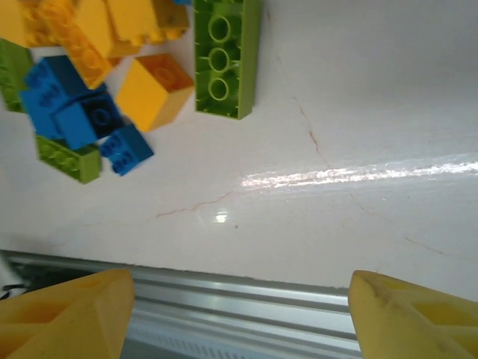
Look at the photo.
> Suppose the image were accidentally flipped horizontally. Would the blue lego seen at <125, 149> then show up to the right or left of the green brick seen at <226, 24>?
right
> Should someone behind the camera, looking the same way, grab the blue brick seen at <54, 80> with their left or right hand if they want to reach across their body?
right
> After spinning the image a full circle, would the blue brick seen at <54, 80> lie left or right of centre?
left
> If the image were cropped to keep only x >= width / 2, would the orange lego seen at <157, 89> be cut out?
yes
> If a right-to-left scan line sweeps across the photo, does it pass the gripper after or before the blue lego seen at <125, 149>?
before
